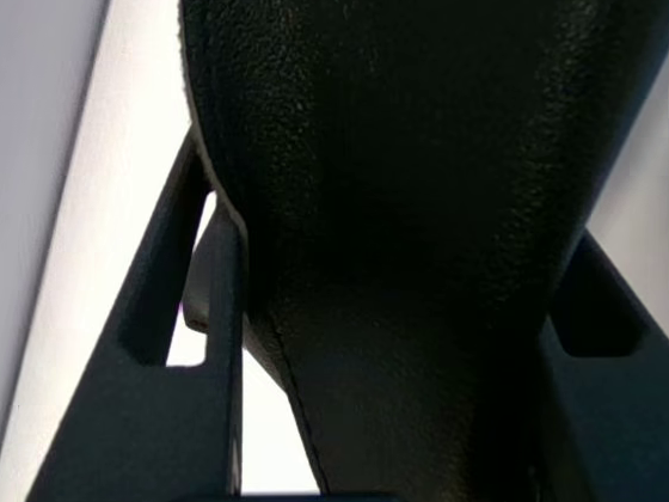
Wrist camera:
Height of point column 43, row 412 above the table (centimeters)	0.0
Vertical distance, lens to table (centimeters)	21.4
